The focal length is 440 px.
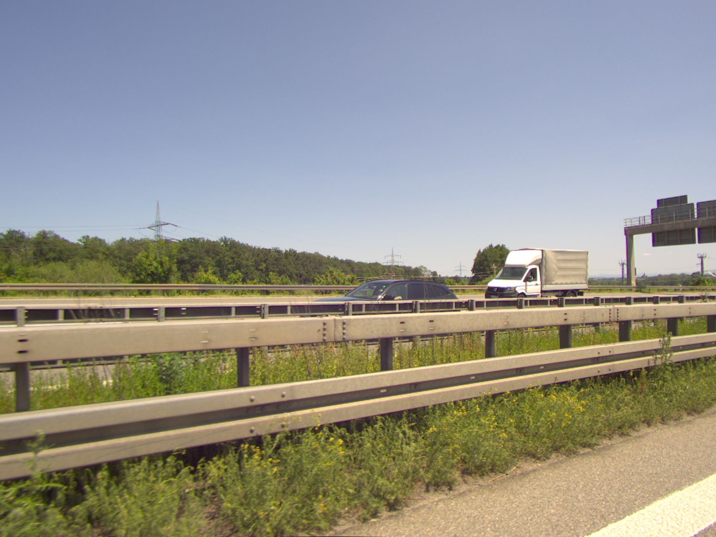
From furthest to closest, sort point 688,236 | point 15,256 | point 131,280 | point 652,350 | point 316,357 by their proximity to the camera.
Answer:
point 688,236
point 15,256
point 131,280
point 652,350
point 316,357

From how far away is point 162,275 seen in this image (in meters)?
28.2

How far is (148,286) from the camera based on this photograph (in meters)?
27.7

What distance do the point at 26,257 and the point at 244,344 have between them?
28.7 m

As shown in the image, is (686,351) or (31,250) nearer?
(686,351)

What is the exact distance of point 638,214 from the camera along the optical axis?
54155mm

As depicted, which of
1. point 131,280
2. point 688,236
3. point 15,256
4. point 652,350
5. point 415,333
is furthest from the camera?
point 688,236

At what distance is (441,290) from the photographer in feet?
42.2

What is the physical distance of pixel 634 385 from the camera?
5.48 m

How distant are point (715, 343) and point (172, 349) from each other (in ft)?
25.0

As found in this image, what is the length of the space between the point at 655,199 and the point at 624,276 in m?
9.01

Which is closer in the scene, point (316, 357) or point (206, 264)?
point (316, 357)

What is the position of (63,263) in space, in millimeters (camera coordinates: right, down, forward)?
(-18446, -297, 26650)

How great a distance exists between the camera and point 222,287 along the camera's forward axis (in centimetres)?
3059

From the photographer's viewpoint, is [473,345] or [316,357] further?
[473,345]

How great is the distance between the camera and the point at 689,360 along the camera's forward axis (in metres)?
6.54

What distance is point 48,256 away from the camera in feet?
85.5

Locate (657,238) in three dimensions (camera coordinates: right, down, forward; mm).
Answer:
(34332, -3298, 52738)

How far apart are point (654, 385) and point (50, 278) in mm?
30153

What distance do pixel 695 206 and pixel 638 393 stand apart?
2195 inches

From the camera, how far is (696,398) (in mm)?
5312

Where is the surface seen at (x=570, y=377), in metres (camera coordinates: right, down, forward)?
(2.21, 1.09, 4.70)

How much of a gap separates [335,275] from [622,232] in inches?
1521
